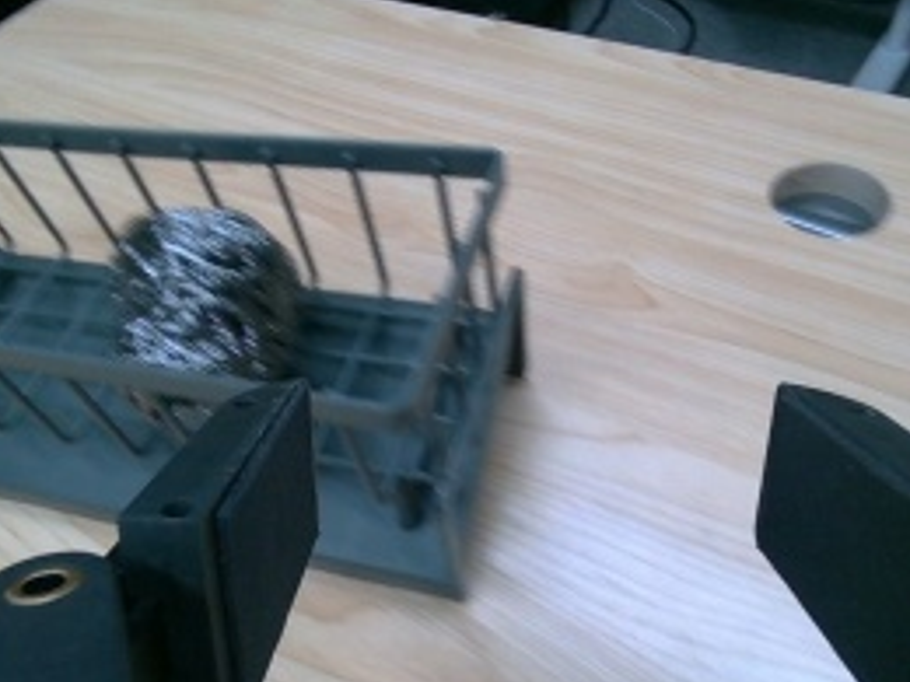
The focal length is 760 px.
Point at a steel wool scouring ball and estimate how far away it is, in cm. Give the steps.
Pixel: (208, 278)
Edges: (121, 280), (295, 301)
Size in pixels = √((295 − 121)² + (301 − 280)²) = 175 px
True size ≈ 4.8 cm
Depth = focal length × true size / size in pixels = 760 × 4.8 / 175 = 20.8 cm
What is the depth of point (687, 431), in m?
0.27
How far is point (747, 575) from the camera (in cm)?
23.6
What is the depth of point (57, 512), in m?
0.28
